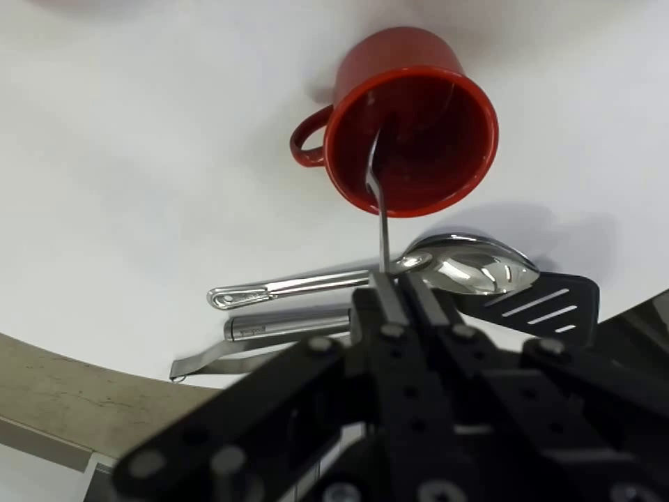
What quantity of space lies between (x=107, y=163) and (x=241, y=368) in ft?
0.825

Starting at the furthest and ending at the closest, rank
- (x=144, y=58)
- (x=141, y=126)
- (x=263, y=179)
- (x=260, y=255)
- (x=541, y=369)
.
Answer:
(x=260, y=255), (x=263, y=179), (x=141, y=126), (x=144, y=58), (x=541, y=369)

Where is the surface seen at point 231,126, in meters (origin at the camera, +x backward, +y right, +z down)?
(-0.359, -0.074, -0.088)

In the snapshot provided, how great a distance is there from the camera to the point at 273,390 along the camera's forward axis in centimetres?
10.4

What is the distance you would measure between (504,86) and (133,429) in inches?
78.13

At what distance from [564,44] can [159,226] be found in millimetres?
321

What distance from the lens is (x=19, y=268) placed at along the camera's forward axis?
457 millimetres

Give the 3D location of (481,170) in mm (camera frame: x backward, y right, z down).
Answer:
(-283, 79, -44)

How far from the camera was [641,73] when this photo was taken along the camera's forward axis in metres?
0.331

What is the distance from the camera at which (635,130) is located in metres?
0.357

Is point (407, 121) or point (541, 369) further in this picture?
point (407, 121)

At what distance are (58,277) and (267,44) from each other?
0.303 m

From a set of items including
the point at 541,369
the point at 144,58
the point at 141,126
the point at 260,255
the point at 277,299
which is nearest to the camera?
the point at 541,369

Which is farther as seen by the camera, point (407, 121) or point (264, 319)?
point (264, 319)

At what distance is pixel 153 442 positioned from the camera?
0.294ft

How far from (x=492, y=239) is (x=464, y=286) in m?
0.043

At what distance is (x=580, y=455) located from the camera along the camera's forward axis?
8.4cm

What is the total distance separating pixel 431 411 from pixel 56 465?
231.2 centimetres

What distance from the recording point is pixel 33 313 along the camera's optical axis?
499 mm

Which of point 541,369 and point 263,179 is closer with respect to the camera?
point 541,369

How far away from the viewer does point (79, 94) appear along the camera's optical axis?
13.54 inches

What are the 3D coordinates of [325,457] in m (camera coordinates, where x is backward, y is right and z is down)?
(-0.122, -0.002, 0.049)

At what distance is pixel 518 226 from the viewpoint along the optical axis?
413 millimetres
